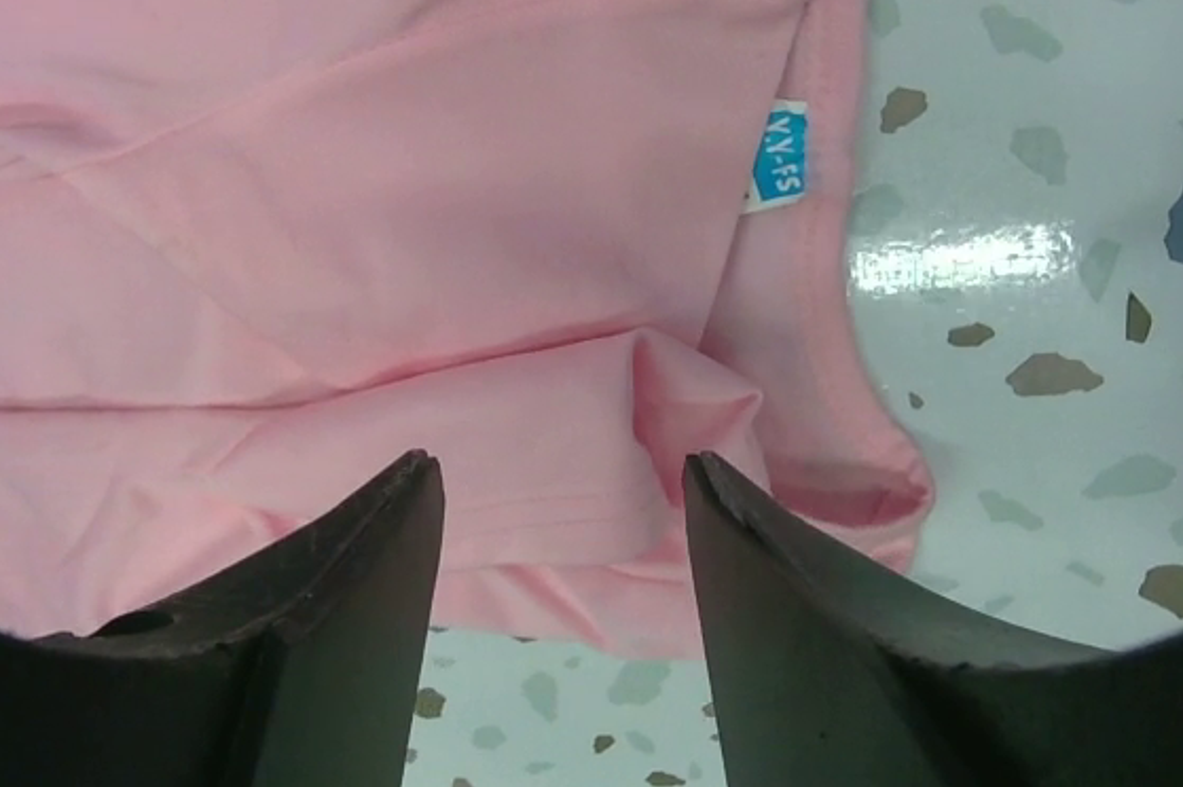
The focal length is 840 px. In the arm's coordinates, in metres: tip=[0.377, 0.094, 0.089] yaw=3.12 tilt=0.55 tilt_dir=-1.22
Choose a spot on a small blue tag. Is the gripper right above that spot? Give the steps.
Small blue tag: pixel (784, 155)
Spot straight below the gripper: (618, 350)
Offset right in the image: about 0.036 m
Offset up in the image: about 0.047 m
Image right, in the arm's axes = (cos(yaw), sin(yaw)) = (cos(3.12), sin(3.12)) = (-1.000, 0.022)
Image up, in the arm's axes = (-sin(yaw), cos(yaw)) = (-0.022, -1.000)
Move = offset right * image right + offset up * image up = 0.036 * (-1.000, 0.022) + 0.047 * (-0.022, -1.000) = (-0.037, -0.046) m
Goal = tip + move = (0.377, 0.094) + (-0.037, -0.046) = (0.340, 0.048) m
Distance to move = sqrt((-0.037)^2 + (-0.046)^2) = 0.059 m
Lined up (within 0.02 m)? 0.059 >= 0.02, so no
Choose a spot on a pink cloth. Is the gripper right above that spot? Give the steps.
Pink cloth: pixel (299, 163)
Spot straight below the gripper: (618, 350)
Offset right in the image: about -0.087 m
Offset up in the image: about 0.042 m
Image right, in the arm's axes = (cos(yaw), sin(yaw)) = (cos(3.12), sin(3.12)) = (-1.000, 0.022)
Image up, in the arm's axes = (-sin(yaw), cos(yaw)) = (-0.022, -1.000)
Move = offset right * image right + offset up * image up = -0.087 * (-1.000, 0.022) + 0.042 * (-0.022, -1.000) = (0.086, -0.044) m
Goal = tip + move = (0.377, 0.094) + (0.086, -0.044) = (0.463, 0.050) m
Distance to move = sqrt(0.086^2 + (-0.044)^2) = 0.097 m
Lined up (within 0.02 m)? 0.097 >= 0.02, so no
